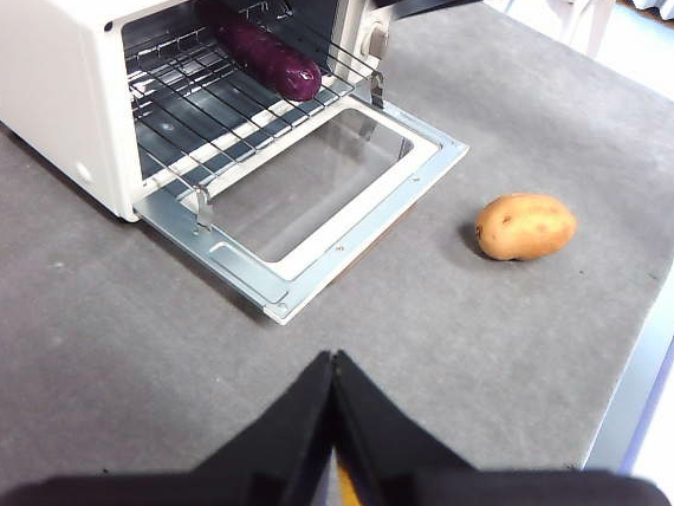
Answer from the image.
1. Work out whether pixel <177, 134> or pixel <501, 377> is the more distant one.
Pixel <177, 134>.
2. Report the point-to-point distance between pixel <501, 377> and pixel <30, 186>.
Approx. 441 mm.
3. State how much farther from the camera pixel <542, 121> is than pixel <30, 186>.
Approx. 211 mm.
4. Estimate the depth separation of pixel <64, 283> relative to pixel <104, 112>.
Approx. 68 mm.
5. what depth is pixel <46, 235> at
Approx. 450 mm.
